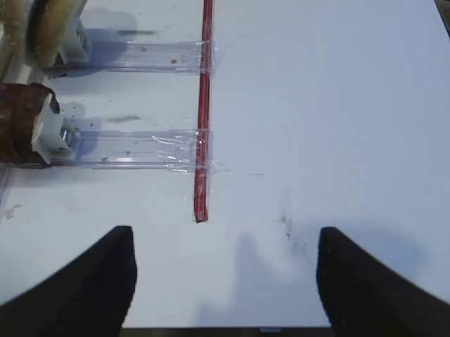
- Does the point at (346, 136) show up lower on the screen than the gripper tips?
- No.
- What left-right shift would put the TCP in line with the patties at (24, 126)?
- Something like 141 mm left.
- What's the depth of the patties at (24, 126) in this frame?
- Around 244 mm.
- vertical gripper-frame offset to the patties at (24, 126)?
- Go 5 mm up.
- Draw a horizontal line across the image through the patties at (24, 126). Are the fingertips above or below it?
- The fingertips appear below the patties at (24, 126) in the image.
